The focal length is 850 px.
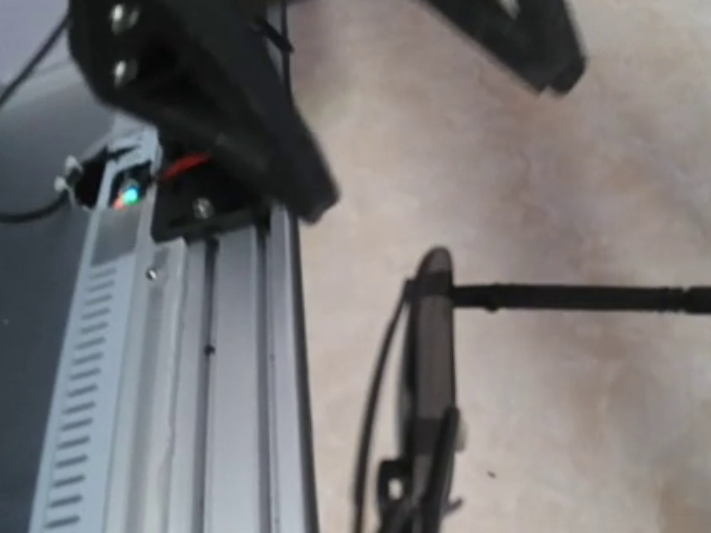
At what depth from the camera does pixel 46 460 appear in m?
0.38

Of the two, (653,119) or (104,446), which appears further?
(653,119)

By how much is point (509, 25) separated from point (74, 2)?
116 mm

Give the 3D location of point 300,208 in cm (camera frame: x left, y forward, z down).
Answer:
(1.2, 18.4, -1.3)

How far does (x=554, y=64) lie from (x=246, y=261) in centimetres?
25.8

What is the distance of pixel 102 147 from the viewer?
0.58 metres

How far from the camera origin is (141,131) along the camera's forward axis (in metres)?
0.59

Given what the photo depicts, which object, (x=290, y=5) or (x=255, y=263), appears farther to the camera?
(x=290, y=5)

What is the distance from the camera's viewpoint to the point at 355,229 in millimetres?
439

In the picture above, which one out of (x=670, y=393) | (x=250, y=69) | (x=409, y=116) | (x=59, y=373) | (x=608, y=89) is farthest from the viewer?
(x=409, y=116)

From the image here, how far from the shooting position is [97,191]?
0.54 m

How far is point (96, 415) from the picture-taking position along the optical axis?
0.39 metres

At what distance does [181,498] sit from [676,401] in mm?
204

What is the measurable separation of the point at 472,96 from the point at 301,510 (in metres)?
0.28

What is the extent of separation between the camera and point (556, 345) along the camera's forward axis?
0.35m

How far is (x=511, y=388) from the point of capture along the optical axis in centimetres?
33.8

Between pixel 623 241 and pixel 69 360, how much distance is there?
0.28 m

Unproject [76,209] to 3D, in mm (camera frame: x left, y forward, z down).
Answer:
(180, 536, -37)

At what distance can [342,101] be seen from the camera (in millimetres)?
537

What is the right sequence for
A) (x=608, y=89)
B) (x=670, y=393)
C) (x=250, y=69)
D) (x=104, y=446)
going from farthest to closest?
1. (x=608, y=89)
2. (x=104, y=446)
3. (x=670, y=393)
4. (x=250, y=69)

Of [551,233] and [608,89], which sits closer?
[551,233]

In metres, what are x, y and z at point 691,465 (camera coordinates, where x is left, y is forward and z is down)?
(-0.121, 0.289, 0.071)

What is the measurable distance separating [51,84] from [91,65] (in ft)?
1.79
